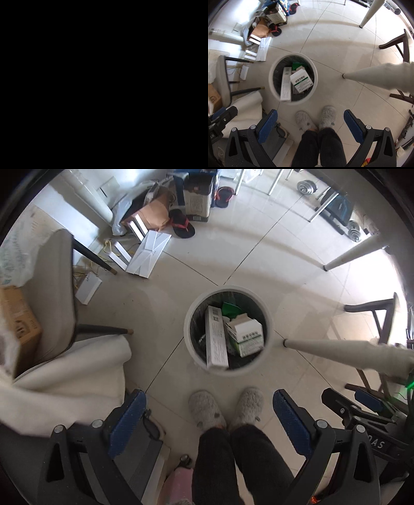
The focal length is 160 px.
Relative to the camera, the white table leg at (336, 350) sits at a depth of 34 cm.
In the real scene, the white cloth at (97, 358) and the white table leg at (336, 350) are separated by 69 cm, point to point.
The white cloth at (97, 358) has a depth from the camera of 39 cm.
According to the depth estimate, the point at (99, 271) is 56 cm from the camera.
